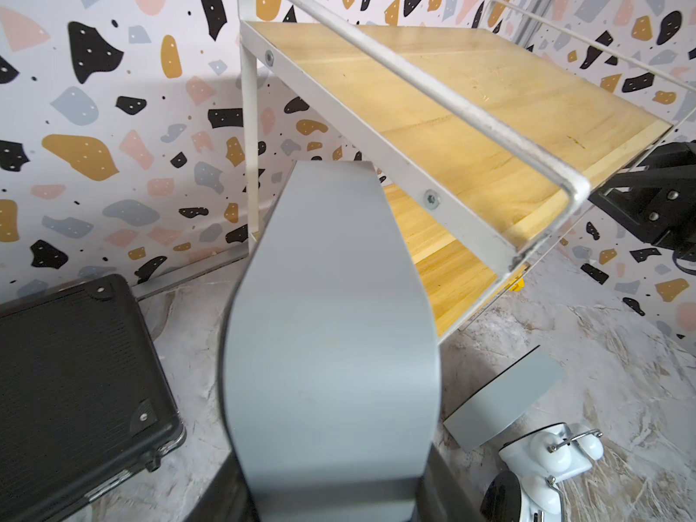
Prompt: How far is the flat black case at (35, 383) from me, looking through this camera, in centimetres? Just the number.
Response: 26.2

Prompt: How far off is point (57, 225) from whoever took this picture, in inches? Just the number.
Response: 12.3

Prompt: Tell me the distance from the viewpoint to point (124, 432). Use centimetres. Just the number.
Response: 25.7

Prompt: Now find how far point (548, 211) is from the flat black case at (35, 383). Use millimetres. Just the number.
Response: 424

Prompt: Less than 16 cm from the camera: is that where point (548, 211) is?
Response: yep

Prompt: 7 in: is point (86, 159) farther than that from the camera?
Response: yep

